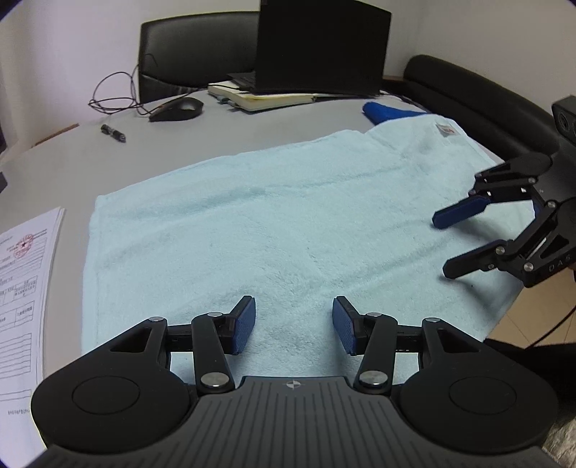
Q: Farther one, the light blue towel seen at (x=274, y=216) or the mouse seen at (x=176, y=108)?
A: The farther one is the mouse.
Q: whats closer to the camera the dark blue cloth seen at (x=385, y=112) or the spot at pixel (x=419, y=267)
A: The spot at pixel (x=419, y=267), it seems.
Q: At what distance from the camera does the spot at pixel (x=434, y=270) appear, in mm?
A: 203 millimetres.
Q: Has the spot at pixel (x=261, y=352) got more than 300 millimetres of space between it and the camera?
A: Nope.
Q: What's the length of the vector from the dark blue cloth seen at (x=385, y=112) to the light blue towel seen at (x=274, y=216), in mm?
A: I get 328 millimetres.
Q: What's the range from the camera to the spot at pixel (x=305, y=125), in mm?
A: I'd estimate 401 millimetres.
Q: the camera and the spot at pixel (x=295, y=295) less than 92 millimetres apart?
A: Nope.
